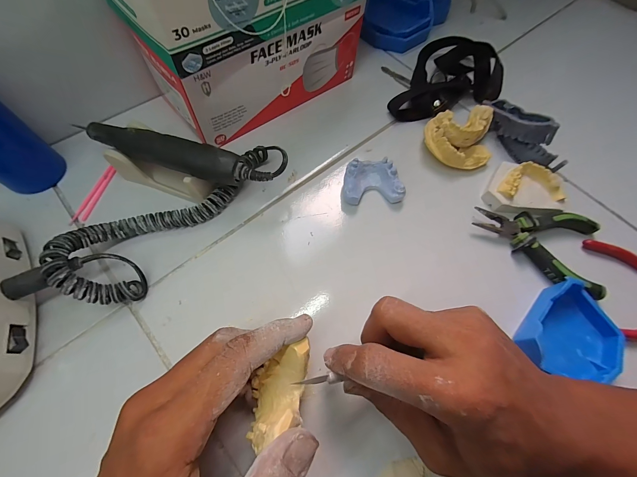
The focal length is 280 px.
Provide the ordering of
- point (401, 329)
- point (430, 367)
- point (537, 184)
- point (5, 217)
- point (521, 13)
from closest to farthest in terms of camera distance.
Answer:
1. point (430, 367)
2. point (401, 329)
3. point (5, 217)
4. point (537, 184)
5. point (521, 13)

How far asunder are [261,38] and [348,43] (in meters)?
0.114

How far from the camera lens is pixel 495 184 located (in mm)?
278

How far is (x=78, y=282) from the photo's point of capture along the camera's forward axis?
197 mm

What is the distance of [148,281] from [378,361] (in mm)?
191

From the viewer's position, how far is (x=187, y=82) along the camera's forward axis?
0.222 meters

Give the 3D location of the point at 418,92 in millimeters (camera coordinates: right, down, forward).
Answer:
(110, -161, 313)

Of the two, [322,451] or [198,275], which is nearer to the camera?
[322,451]

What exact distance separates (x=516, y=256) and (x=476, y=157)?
4.16 inches

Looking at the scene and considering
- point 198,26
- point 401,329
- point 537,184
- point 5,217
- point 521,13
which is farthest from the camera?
point 521,13

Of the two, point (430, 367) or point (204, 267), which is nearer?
point (430, 367)

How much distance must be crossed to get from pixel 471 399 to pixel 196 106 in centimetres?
27.9

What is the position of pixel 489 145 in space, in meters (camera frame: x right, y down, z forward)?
(0.188, -0.102, 0.312)

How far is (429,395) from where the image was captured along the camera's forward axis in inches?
5.48

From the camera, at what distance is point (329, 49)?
286 millimetres

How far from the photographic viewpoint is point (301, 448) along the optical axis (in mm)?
127

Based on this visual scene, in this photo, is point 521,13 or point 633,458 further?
point 521,13

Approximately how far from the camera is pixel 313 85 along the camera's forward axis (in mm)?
308

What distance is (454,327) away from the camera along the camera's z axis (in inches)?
6.31

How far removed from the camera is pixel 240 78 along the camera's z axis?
248mm

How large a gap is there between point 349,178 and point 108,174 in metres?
0.230

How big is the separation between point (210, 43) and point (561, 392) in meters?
0.323

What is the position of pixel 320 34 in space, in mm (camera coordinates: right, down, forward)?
(2, -192, 265)
